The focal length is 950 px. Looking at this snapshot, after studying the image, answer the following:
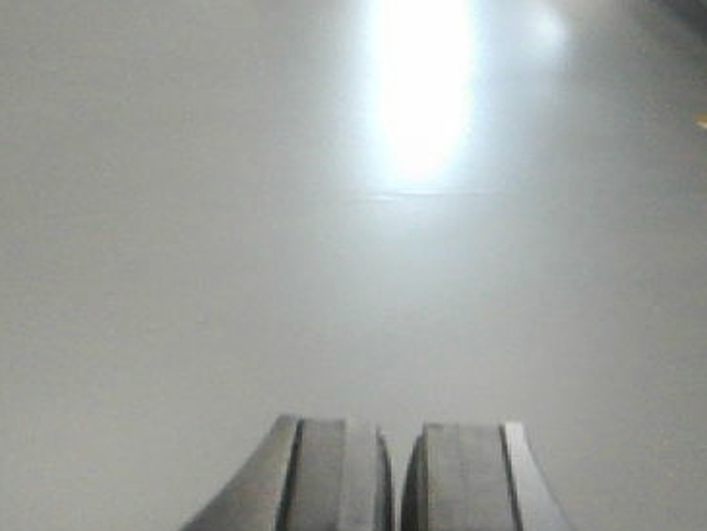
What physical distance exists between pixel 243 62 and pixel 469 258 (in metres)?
0.85

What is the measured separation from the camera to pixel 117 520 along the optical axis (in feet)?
3.99

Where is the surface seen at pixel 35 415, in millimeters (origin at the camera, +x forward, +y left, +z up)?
(1353, 444, -210)

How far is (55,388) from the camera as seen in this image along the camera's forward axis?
1.40 m

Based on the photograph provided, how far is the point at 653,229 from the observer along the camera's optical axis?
1.78 m

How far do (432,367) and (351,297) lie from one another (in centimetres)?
20.2

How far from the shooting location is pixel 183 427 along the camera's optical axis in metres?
1.34

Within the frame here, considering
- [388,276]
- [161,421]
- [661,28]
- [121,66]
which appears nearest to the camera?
[161,421]

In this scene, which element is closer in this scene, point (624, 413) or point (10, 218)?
point (624, 413)

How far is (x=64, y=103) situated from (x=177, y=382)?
2.809ft

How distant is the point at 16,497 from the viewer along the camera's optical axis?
4.074 ft

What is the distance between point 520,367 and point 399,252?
330 millimetres

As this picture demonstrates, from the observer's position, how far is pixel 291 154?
1.93 m

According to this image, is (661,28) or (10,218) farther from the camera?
(661,28)

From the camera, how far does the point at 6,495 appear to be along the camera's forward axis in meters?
1.24

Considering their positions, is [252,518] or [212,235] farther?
[212,235]

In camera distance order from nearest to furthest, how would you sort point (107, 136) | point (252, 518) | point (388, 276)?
point (252, 518)
point (388, 276)
point (107, 136)

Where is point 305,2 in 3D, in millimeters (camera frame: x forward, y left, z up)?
(2523, 127, 692)

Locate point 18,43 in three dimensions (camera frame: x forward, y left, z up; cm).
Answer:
(222.0, 76.7, 50.9)

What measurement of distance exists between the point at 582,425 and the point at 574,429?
14 millimetres

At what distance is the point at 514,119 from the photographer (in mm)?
2085

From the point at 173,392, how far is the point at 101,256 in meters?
0.35

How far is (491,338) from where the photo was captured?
59.81 inches
